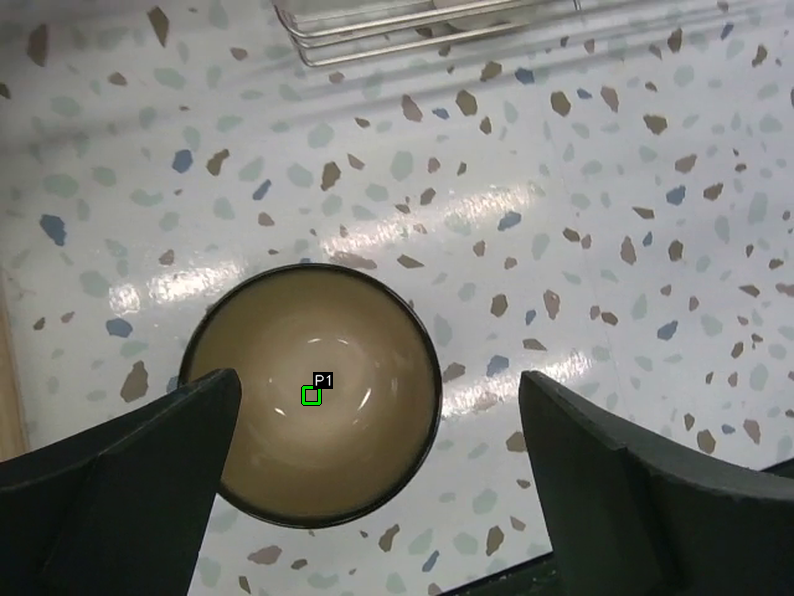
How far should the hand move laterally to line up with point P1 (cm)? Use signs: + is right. -4.5
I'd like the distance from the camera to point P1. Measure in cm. 27.9
